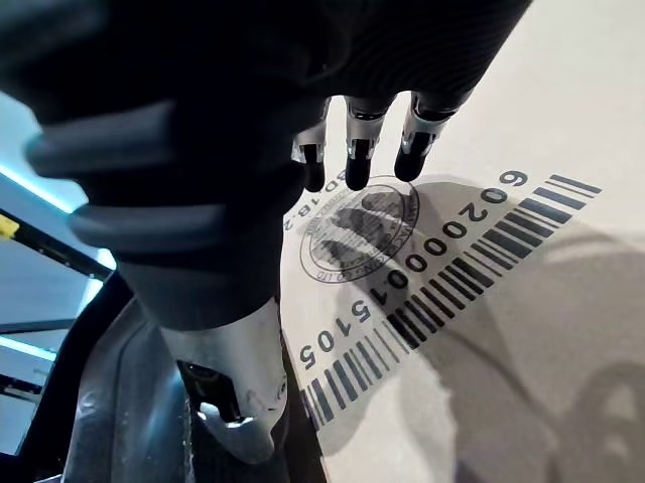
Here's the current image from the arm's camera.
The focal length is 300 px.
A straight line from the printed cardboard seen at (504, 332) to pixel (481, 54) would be 3 inches long.
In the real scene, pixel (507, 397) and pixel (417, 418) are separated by 1 inch, point to point.
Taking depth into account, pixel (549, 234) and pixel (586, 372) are 2 inches apart.
